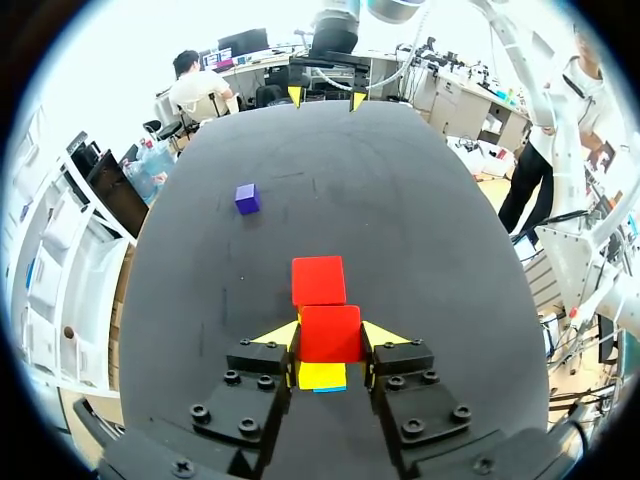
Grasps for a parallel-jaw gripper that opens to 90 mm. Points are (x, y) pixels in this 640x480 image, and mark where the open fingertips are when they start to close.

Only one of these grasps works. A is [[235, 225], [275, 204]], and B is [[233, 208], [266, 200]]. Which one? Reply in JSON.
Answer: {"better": "B", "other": "slips"}

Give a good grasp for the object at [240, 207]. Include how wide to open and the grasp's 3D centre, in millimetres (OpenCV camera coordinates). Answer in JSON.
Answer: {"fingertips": [[234, 206], [266, 200]], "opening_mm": 53, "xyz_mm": [-123, -65, 305]}

